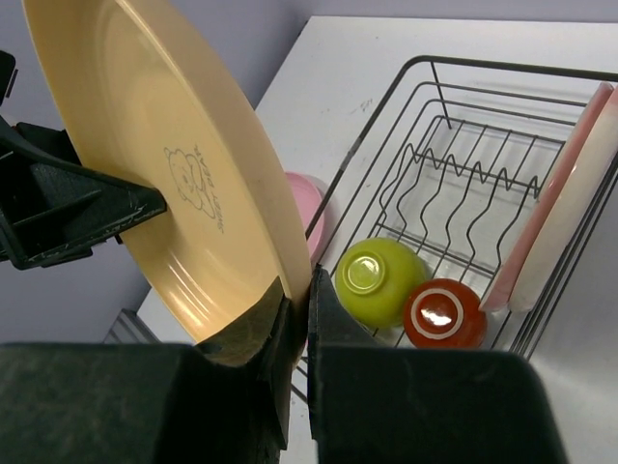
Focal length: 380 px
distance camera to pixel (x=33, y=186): 22.5 centimeters.
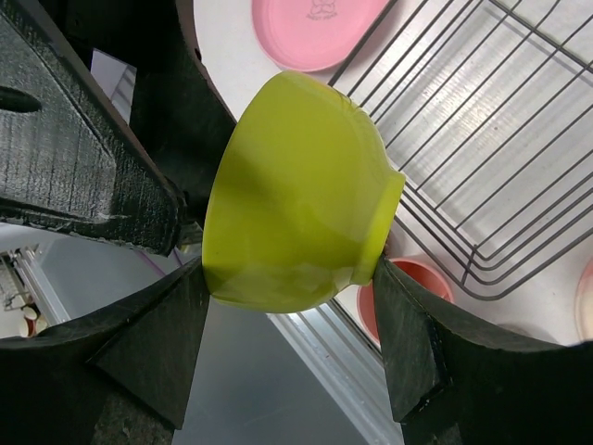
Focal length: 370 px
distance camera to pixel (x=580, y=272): 36.5 centimeters.
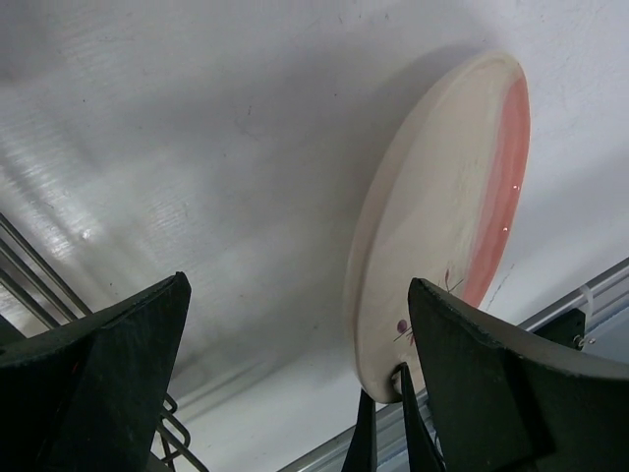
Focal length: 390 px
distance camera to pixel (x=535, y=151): 29.9 centimeters.
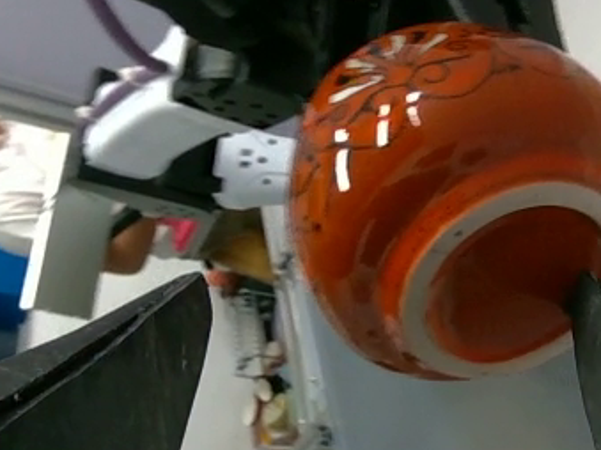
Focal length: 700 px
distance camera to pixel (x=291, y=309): 113.4 centimeters.
